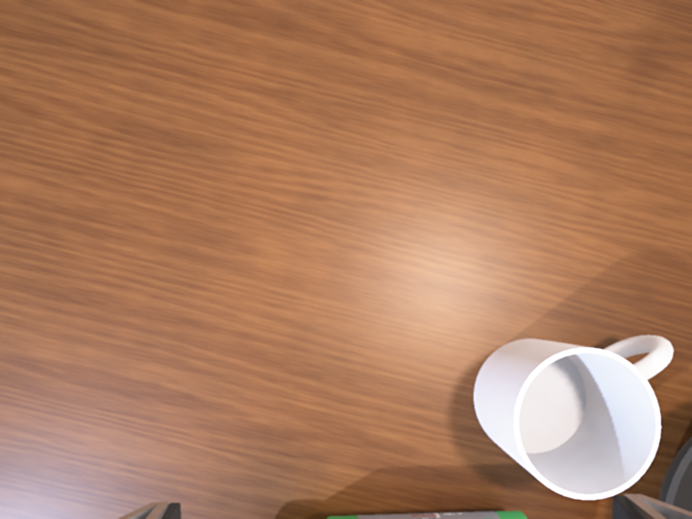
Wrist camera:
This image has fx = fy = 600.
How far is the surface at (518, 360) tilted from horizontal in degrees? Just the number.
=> 90
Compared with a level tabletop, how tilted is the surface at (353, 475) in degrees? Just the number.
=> 0
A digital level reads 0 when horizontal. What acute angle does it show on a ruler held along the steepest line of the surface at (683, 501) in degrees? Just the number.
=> 0
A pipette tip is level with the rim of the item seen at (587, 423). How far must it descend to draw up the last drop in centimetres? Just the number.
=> 7.8
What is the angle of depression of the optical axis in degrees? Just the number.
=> 86
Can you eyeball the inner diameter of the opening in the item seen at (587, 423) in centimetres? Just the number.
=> 6.9
